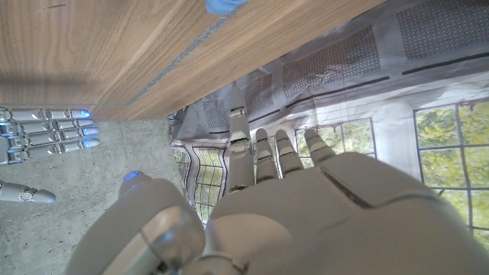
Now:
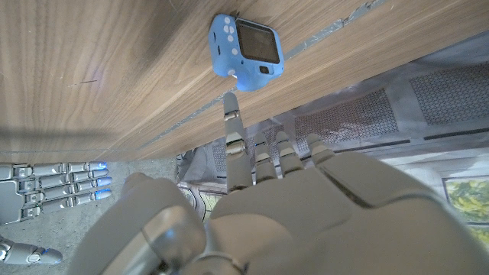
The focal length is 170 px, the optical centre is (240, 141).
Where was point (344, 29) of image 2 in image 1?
out of view
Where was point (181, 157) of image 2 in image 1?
[173, 117]
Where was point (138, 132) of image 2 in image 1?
[123, 82]
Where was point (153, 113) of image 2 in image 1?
[135, 55]
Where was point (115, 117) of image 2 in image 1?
[95, 59]
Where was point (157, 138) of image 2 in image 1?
[145, 91]
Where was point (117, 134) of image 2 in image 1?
[101, 84]
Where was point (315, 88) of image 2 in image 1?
[302, 27]
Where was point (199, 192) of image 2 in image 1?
[193, 148]
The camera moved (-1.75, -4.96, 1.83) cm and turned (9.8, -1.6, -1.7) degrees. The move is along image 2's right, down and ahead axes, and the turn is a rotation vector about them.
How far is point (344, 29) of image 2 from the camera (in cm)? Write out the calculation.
Match in image 1: out of view, so can't triangulate
Depth by eye ~ 22.6 cm
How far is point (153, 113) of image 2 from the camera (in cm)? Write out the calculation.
Match in image 1: (135, 55)
Lens distortion: small, but non-square pixels can throw off triangulation
Depth by eye ~ 35.0 cm
